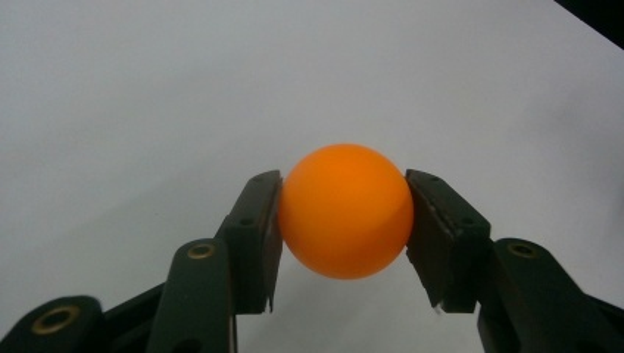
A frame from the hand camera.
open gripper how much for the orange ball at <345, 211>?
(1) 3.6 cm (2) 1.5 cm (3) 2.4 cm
1
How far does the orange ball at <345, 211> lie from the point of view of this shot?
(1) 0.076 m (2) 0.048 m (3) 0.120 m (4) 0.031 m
1
